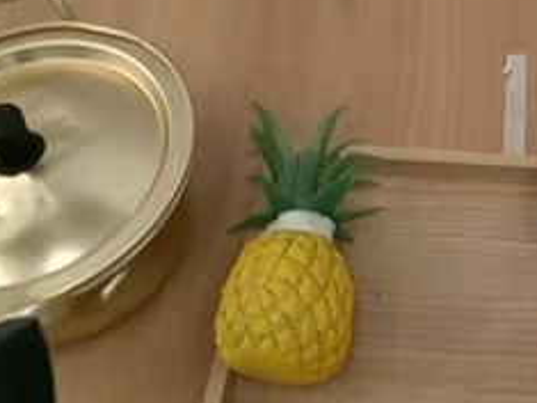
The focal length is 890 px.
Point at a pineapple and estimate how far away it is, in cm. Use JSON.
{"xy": [286, 305], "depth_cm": 37.1}
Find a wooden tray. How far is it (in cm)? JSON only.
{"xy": [465, 282], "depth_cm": 43.4}
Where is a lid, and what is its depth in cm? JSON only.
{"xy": [33, 161], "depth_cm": 41.2}
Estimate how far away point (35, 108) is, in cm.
43.7
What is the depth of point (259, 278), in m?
0.380
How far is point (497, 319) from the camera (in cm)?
42.1
